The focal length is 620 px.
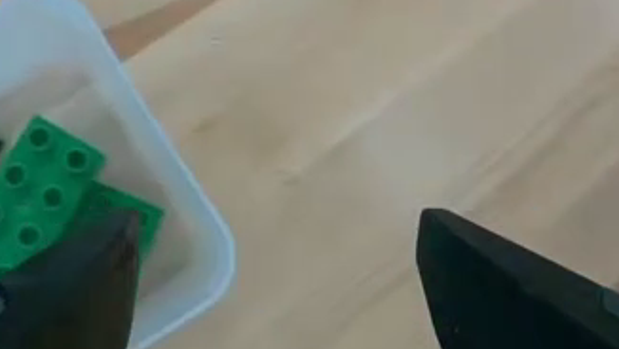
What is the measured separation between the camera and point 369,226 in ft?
0.966

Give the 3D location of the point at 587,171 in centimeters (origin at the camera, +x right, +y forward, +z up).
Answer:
(13.6, 32.3, 0.2)

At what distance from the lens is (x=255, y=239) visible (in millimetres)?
281

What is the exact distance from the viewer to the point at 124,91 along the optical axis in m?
0.271

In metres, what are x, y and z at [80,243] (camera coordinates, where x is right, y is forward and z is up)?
(-0.033, 0.085, -0.010)

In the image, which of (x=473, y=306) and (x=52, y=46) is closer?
(x=473, y=306)

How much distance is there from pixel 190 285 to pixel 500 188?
6.11 inches

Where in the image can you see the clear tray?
(190, 196)

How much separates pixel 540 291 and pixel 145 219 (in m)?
0.191

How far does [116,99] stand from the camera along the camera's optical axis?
27.1 centimetres

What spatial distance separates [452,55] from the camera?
311 millimetres

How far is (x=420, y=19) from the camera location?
30.9 centimetres

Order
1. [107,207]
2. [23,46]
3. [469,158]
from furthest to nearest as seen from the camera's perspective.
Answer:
[469,158] > [23,46] > [107,207]

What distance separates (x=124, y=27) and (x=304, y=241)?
5.10 inches

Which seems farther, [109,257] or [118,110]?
[118,110]

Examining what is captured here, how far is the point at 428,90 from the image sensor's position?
307 mm

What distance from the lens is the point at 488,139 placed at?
0.312 m

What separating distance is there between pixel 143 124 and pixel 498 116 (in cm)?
17.3
